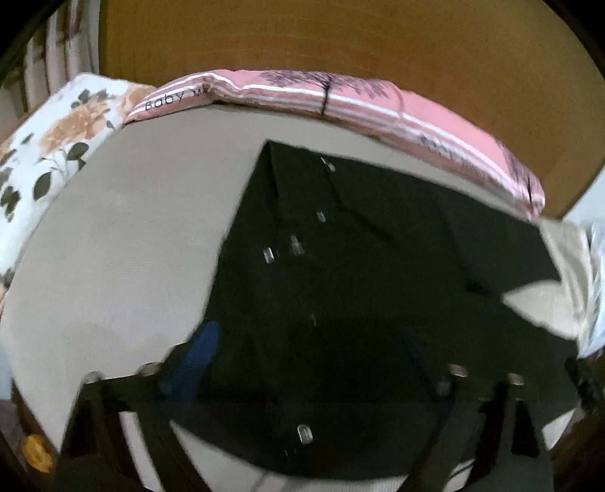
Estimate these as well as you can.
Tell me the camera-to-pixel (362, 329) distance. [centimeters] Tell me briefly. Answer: Roughly 19.8 centimeters from the viewpoint.
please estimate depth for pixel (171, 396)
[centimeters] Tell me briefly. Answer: I'd estimate 6.2 centimeters.
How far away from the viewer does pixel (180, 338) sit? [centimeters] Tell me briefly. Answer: It's about 17.7 centimeters away.
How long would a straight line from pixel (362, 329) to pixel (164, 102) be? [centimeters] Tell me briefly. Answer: Roughly 53.2 centimeters.
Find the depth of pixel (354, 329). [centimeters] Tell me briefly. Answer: It's about 19.7 centimeters away.
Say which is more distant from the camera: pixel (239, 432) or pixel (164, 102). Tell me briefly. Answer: Farther: pixel (164, 102)
